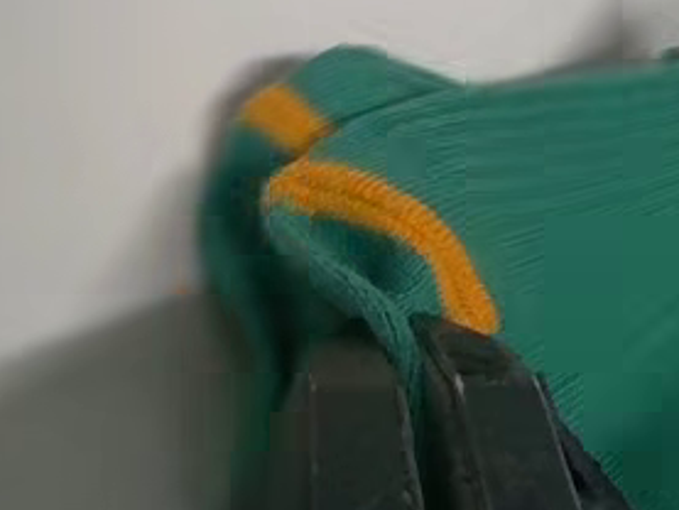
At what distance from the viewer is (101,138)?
121mm

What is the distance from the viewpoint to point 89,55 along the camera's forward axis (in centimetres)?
12.1

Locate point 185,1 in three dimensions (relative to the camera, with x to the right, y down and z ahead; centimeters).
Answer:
(-2.2, -3.6, 13.5)

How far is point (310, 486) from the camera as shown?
66 millimetres

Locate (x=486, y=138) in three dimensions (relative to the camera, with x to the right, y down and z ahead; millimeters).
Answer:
(21, -16, 137)

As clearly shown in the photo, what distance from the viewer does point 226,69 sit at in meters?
0.139

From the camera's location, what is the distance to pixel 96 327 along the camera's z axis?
117 millimetres

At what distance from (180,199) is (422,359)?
56mm

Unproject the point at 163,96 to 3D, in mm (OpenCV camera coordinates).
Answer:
(-24, -21, 129)

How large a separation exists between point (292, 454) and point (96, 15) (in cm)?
7.5

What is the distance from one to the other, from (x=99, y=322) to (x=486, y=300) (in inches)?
1.91

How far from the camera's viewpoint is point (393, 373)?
79 millimetres

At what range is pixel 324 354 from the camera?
0.084 meters

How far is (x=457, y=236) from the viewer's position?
0.130 m

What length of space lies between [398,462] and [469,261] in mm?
66

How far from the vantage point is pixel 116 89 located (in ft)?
0.405
